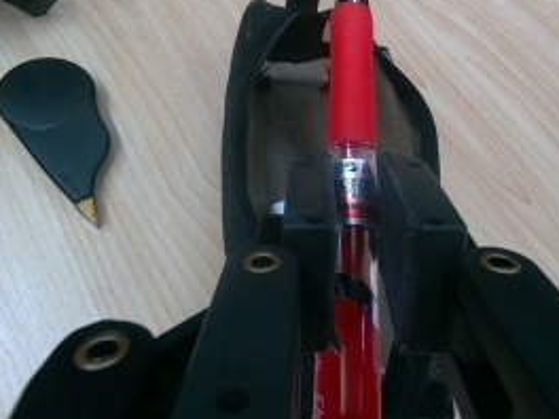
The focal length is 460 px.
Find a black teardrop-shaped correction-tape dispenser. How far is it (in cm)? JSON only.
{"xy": [45, 94], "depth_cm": 24.2}
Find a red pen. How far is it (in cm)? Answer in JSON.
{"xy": [348, 375], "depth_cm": 8.9}
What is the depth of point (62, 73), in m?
0.250
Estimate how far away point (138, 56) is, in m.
0.284
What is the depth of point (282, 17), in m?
0.219
